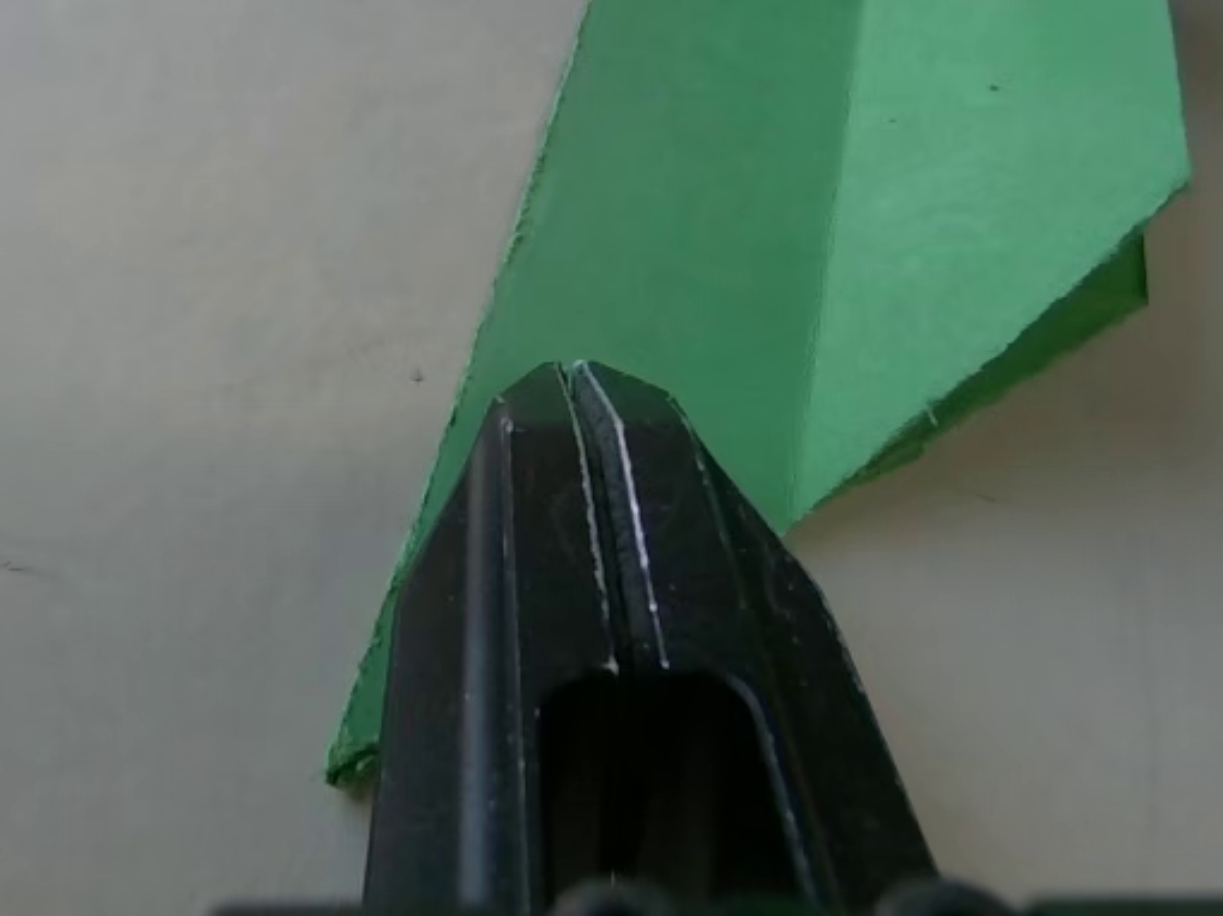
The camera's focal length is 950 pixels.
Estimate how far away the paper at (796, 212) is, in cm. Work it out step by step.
Physical size: about 6.8 cm
Edges: (549, 129), (1112, 319)
Size in the image = sqrt((1112 - 549)^2 + (319 - 129)^2) = 594 px
Distance from the camera = focal length * physical size / size in the image = 950 * 6.8 / 594 = 10.9 cm
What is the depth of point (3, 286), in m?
0.106
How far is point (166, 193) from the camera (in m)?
0.113
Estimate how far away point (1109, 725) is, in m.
0.084
